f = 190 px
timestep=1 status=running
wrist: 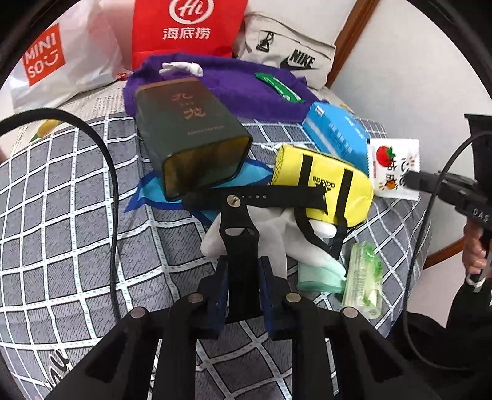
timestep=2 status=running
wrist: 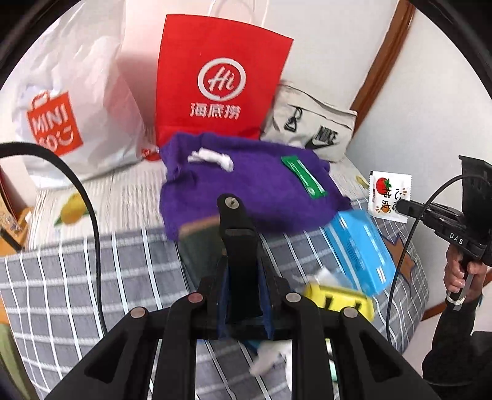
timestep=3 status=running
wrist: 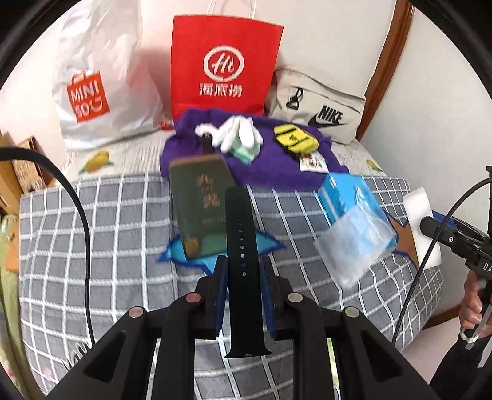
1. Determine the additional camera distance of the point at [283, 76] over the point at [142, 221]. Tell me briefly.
About 5.8 inches further away.
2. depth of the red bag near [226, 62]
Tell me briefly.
About 11.8 inches.
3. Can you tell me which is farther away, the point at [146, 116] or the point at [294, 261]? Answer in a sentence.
It would be the point at [146, 116].
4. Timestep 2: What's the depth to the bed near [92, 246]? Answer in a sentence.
It's 7.1 inches away.
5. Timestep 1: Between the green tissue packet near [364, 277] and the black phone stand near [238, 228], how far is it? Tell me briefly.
Around 5.1 inches.
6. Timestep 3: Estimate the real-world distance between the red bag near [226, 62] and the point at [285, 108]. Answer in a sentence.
They're about 7.6 inches apart.
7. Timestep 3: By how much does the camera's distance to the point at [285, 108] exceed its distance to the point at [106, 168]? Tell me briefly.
Roughly 5.3 inches.
